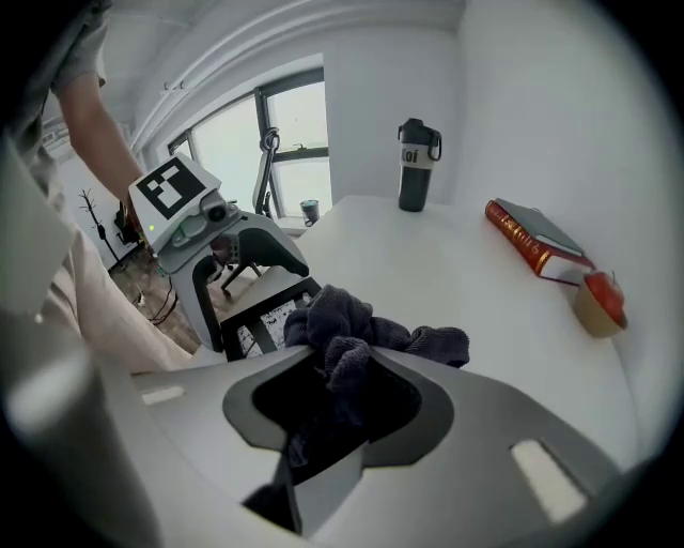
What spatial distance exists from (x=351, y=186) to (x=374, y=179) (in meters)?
0.22

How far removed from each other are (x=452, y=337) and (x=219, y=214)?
237 mm

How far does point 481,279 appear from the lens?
18.9 cm

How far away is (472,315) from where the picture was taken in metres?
0.15

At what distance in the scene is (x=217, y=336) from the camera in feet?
0.40

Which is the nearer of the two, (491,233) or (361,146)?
(491,233)

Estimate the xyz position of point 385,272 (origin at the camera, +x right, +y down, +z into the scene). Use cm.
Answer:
(5.9, 0.5, 21.8)

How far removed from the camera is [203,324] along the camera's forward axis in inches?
4.44

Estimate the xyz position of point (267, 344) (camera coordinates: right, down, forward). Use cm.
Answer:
(-7.0, 7.1, 13.5)

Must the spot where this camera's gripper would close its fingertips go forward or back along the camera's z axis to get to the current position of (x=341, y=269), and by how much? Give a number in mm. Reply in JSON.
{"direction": "forward", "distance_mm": 121}

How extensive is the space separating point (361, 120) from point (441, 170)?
72.9 cm

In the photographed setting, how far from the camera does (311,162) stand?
1614mm

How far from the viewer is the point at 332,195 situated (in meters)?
1.45

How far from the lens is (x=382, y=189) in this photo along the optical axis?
1.28 meters

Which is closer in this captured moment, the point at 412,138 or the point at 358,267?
the point at 358,267

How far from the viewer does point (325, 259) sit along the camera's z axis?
0.25 meters

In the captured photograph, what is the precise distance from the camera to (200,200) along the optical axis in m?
0.12

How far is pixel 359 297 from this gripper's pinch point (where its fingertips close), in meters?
0.09

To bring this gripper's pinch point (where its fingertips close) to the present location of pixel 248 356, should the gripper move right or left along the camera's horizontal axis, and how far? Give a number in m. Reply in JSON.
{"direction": "left", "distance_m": 0.079}

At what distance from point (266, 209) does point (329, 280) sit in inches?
46.84

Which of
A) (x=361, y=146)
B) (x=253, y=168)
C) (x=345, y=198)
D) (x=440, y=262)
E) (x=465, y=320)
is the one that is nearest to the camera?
(x=465, y=320)

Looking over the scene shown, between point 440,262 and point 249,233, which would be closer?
point 249,233

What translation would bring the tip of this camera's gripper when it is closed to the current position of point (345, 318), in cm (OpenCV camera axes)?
(0.9, -1.9, 0.1)

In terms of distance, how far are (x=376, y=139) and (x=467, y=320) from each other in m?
1.39

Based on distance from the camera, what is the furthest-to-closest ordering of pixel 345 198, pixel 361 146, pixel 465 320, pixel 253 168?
pixel 253 168 > pixel 361 146 > pixel 345 198 > pixel 465 320

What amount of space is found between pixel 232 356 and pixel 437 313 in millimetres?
215

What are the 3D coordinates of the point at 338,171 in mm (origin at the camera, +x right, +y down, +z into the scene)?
(-39, -853, 1302)
